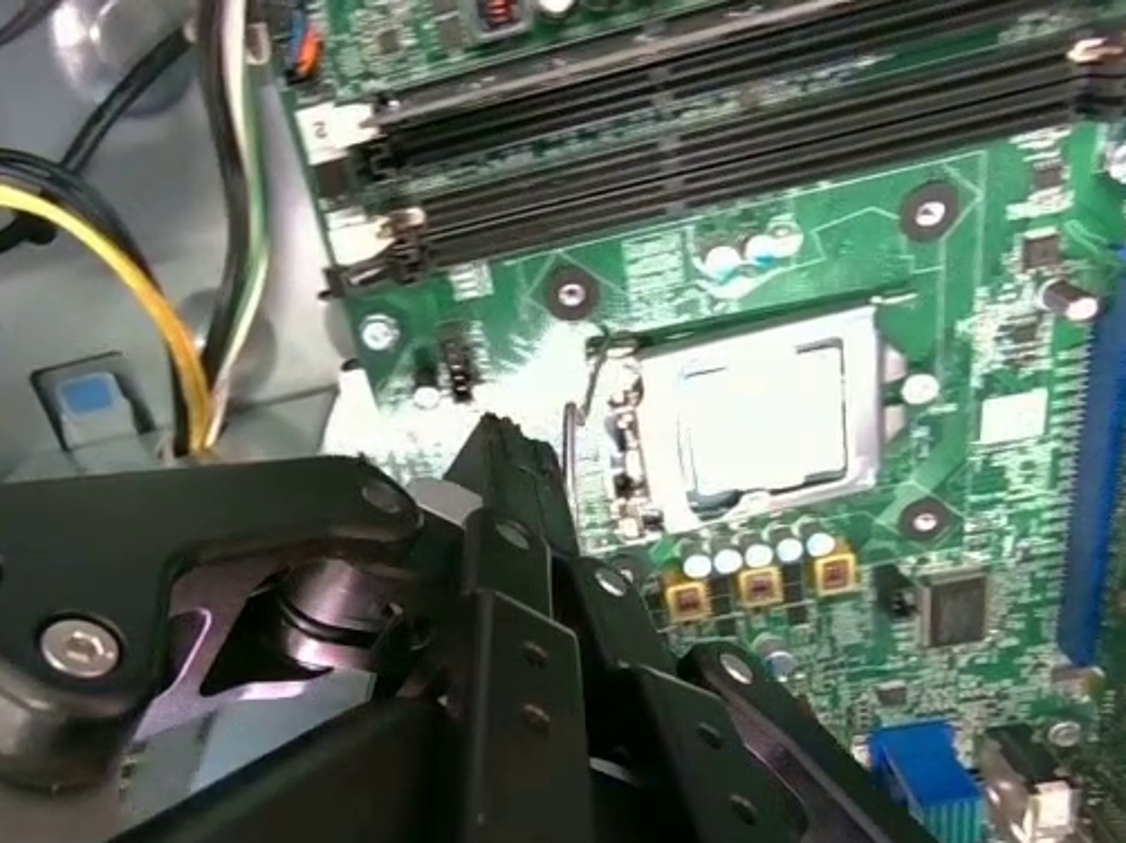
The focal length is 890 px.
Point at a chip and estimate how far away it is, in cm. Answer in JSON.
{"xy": [958, 599], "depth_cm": 22.9}
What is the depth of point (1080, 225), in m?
0.184
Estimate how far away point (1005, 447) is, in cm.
21.0
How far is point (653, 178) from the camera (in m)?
0.180
